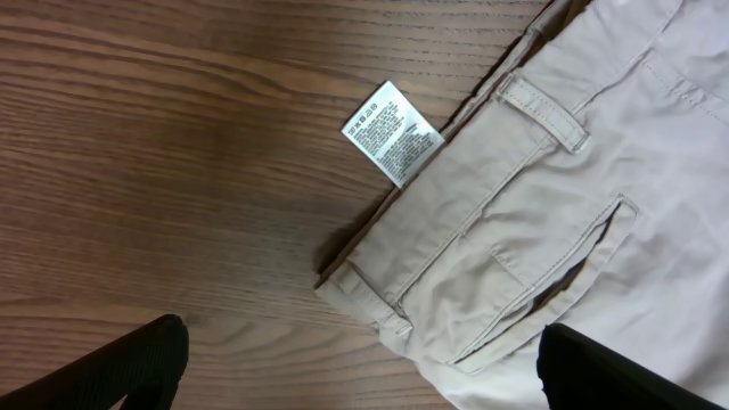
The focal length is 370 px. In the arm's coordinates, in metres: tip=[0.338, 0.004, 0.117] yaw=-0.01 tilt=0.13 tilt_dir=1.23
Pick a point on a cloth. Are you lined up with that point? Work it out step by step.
Cloth: at (558, 222)
Spot straight below the gripper: (356, 192)
Error right in the image ≈ 0.123 m
Error up in the image ≈ -0.020 m
Image right, in the arm's axes = (cos(yaw), sin(yaw)) = (cos(-0.01), sin(-0.01)) = (1.000, -0.010)
Image up, in the arm's axes = (-sin(yaw), cos(yaw)) = (0.010, 1.000)
Move = error right × image right + error up × image up = 0.123 × (1.000, -0.010) + (-0.020) × (0.010, 1.000) = (0.123, -0.021) m
Target = tip + move = (0.338, 0.004) + (0.123, -0.021) = (0.461, -0.017) m
Length of the move = √(0.123² + (-0.021)²) = 0.125 m
Lined up (within 0.02 m)? 0.125 ≥ 0.02, so no
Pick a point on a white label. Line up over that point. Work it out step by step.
White label: at (388, 130)
Spot straight below the gripper: (356, 192)
Error right in the image ≈ 0.018 m
Error up in the image ≈ 0.036 m
Image right, in the arm's axes = (cos(yaw), sin(yaw)) = (cos(-0.01), sin(-0.01)) = (1.000, -0.010)
Image up, in the arm's axes = (-sin(yaw), cos(yaw)) = (0.010, 1.000)
Move = error right × image right + error up × image up = 0.018 × (1.000, -0.010) + 0.036 × (0.010, 1.000) = (0.018, 0.036) m
Target = tip + move = (0.338, 0.004) + (0.018, 0.036) = (0.356, 0.040) m
Length of the move = √(0.018² + 0.036²) = 0.040 m
Lined up before moving (within 0.02 m)? 0.040 ≥ 0.02, so no
